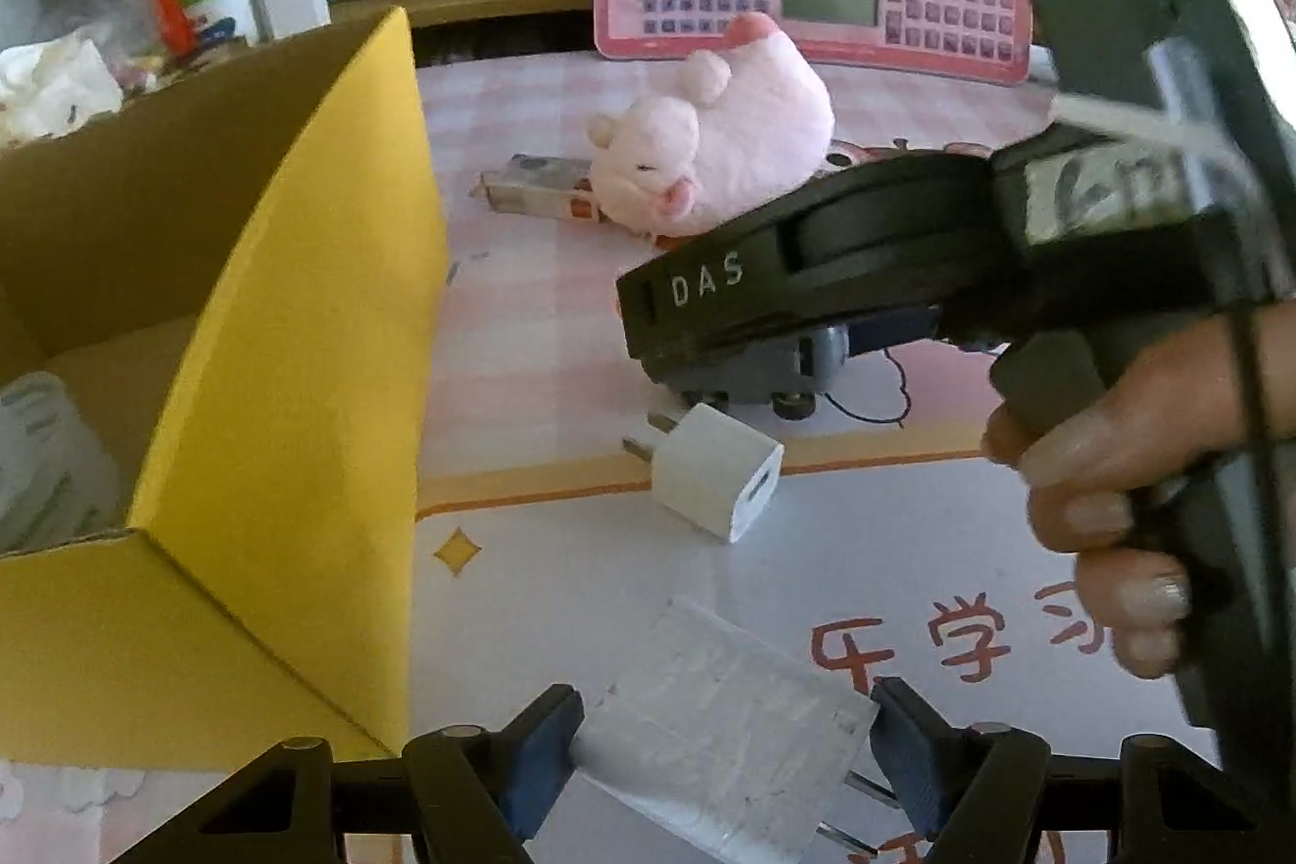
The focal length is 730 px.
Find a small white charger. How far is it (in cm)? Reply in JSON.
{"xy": [720, 486], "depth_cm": 20.1}
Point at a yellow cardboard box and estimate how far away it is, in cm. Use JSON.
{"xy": [269, 393], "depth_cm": 11.7}
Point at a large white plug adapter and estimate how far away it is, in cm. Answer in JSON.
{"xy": [720, 760], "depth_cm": 12.4}
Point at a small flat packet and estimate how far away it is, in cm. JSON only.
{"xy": [534, 187], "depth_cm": 29.8}
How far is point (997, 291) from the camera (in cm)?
11.7
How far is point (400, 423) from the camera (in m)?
0.206
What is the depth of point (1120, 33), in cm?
7.8
